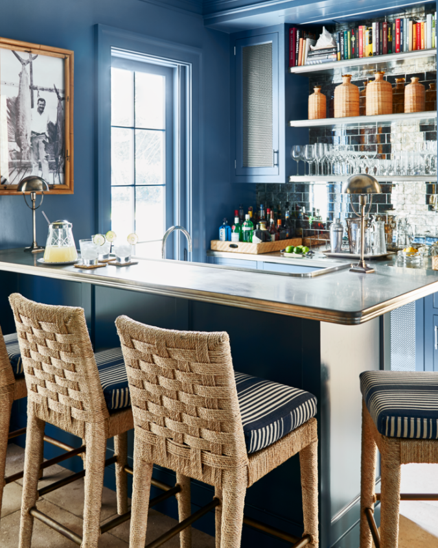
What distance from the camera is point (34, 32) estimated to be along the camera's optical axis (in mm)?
3448

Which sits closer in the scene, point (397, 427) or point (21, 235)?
point (397, 427)

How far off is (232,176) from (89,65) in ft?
4.96

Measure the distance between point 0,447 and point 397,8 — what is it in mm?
3574

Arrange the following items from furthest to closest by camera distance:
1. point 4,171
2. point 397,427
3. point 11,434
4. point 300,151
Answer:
point 300,151 > point 4,171 > point 11,434 > point 397,427

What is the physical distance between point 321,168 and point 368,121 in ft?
1.77

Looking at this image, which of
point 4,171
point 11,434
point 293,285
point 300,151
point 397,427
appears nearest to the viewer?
point 397,427

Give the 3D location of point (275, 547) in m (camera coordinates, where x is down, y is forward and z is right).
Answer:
(1.01, 2.28, 0.21)

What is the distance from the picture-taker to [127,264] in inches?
112

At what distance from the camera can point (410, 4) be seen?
3803 mm

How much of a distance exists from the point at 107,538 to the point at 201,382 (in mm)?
1218

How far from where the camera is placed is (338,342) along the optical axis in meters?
2.22

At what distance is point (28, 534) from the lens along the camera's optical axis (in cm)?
228

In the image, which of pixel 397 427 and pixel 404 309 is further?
pixel 404 309

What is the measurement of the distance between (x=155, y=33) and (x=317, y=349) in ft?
9.56

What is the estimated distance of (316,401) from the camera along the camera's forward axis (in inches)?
80.5

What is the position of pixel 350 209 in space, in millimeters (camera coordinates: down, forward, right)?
(-498, 4542, 1014)

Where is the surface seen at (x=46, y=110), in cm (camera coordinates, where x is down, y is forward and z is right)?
(-96, 352, -101)

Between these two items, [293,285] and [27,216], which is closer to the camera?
[293,285]

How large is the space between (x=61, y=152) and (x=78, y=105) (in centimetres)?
33

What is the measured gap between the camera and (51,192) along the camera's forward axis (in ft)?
11.7

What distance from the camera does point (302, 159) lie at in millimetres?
4463

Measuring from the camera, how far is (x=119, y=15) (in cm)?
388
